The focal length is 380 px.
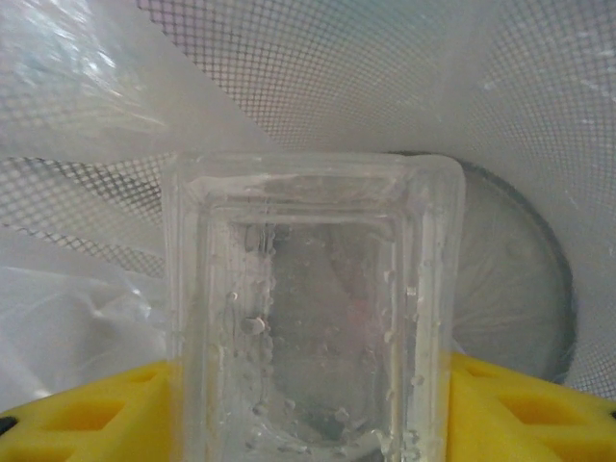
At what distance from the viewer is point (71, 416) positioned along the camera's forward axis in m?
0.068

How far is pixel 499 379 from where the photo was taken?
7.4 centimetres

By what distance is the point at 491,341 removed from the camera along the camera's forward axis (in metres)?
0.258

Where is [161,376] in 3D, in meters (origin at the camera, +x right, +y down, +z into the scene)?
(-0.029, 0.030, 0.077)

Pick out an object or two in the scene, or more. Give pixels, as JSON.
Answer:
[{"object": "clear bottle", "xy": [313, 308]}, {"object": "bin", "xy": [385, 78]}]

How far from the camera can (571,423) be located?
0.063m

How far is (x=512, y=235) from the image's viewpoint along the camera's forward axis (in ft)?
0.847

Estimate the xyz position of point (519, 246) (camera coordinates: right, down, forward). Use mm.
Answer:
(147, 10, 257)

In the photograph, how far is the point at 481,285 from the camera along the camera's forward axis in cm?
26.1

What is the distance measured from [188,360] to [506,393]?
0.063 metres

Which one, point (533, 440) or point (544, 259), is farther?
point (544, 259)

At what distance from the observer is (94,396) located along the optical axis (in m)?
0.071

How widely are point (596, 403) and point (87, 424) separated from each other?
0.302ft

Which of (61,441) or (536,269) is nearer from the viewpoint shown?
(61,441)

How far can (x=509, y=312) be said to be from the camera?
0.841ft
